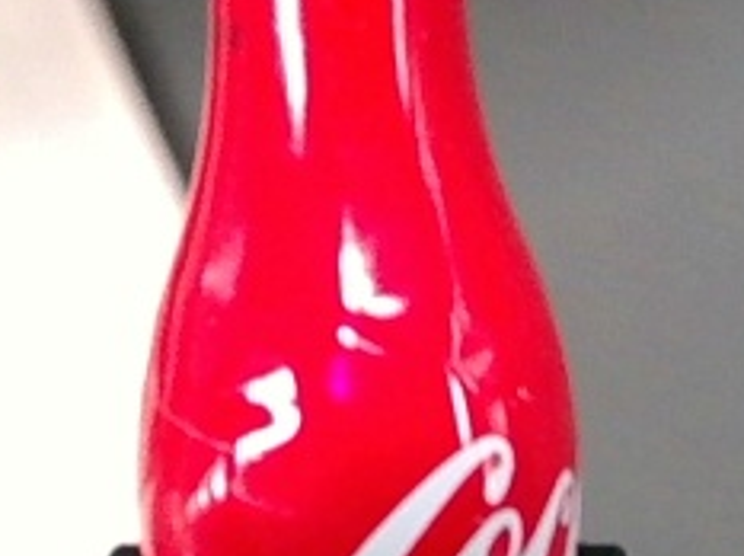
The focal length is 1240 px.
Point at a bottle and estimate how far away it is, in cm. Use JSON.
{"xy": [362, 445], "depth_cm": 12.3}
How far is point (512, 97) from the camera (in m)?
0.407
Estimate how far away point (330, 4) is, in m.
0.126
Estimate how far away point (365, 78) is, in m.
0.126
